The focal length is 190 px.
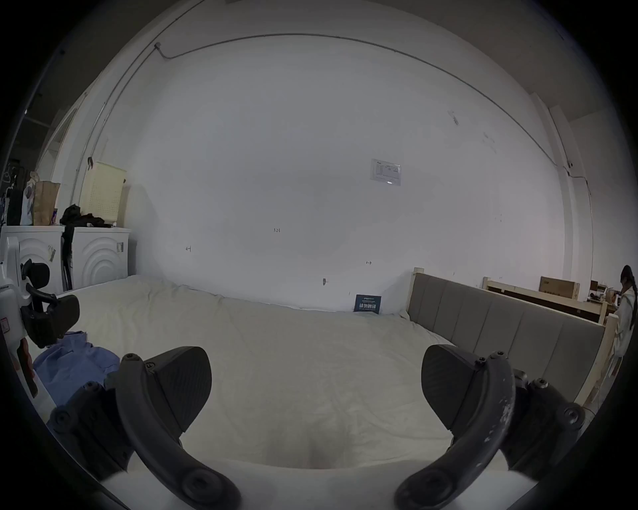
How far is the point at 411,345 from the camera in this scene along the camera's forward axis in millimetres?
695

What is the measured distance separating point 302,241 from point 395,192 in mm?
715

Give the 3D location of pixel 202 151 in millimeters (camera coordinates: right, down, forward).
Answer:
(-868, -778, 1097)

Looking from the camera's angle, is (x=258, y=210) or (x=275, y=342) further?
(x=258, y=210)

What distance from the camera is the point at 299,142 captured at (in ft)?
3.713

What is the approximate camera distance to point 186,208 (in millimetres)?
1114

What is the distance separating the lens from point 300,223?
1160mm

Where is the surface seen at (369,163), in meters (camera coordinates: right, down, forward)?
(0.340, -0.629, 1.162)

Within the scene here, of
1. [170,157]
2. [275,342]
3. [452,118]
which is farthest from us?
[452,118]

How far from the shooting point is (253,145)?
1.117 metres

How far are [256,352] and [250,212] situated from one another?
0.865 m

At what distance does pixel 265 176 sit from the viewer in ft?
3.719

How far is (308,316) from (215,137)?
55.85 inches

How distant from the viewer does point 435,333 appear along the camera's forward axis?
769 mm

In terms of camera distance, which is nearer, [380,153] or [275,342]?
[275,342]

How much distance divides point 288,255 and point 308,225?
224mm

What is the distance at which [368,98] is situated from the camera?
113.2cm

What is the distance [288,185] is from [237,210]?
372mm

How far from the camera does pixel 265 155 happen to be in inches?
44.31

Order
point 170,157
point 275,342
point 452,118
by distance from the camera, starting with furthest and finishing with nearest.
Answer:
point 452,118
point 170,157
point 275,342

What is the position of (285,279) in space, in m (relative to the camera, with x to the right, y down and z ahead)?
(-0.211, 0.151, 1.168)

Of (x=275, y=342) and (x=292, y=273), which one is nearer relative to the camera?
(x=275, y=342)

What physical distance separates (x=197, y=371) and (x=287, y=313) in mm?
955
